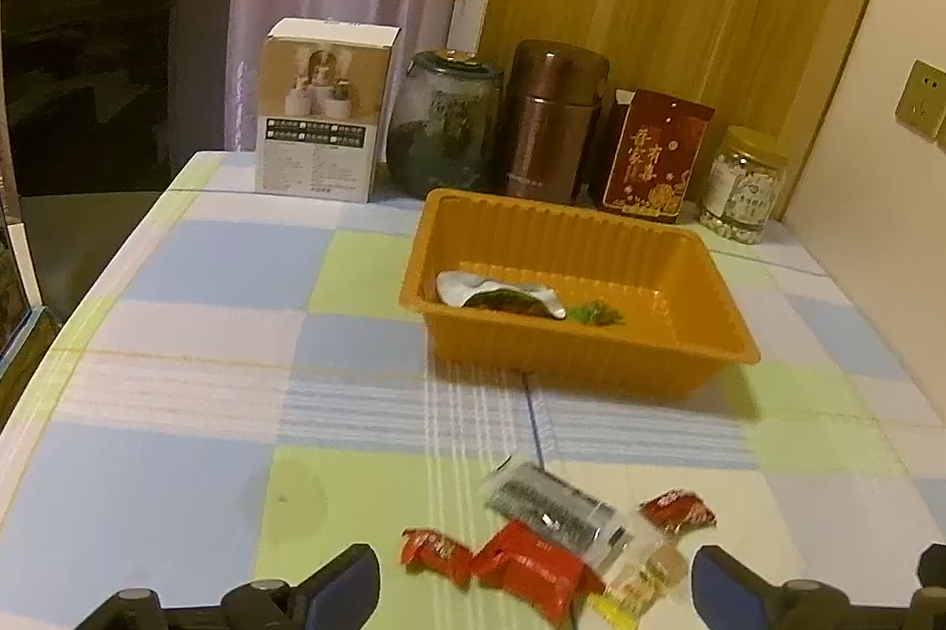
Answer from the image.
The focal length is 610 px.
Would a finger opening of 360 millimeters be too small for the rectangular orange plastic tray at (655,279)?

No.

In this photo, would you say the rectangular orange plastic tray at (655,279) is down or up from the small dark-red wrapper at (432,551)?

up

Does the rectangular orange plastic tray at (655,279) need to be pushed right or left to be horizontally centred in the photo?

left

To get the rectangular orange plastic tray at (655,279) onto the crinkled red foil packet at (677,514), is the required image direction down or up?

down

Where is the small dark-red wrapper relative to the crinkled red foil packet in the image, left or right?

left

